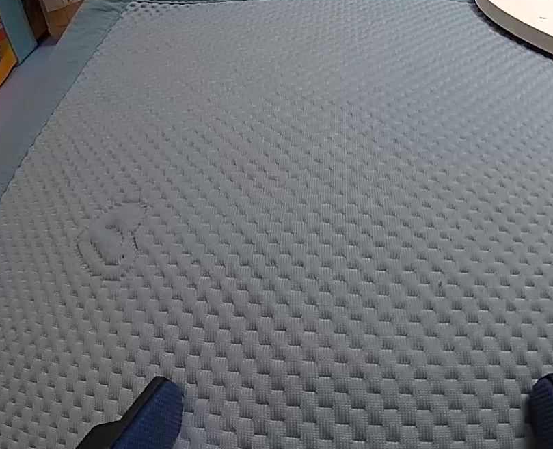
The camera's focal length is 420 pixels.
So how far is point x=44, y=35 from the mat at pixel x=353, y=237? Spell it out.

Sixteen inches.

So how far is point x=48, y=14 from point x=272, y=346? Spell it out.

Fifteen inches.

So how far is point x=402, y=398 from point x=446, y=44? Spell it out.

Eight inches.

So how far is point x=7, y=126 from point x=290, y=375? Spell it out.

Nine inches.

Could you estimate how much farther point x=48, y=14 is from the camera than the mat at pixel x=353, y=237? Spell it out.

Seven inches.

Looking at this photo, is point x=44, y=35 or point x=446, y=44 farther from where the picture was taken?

Point x=44, y=35.

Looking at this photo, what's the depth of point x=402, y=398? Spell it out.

Four inches.

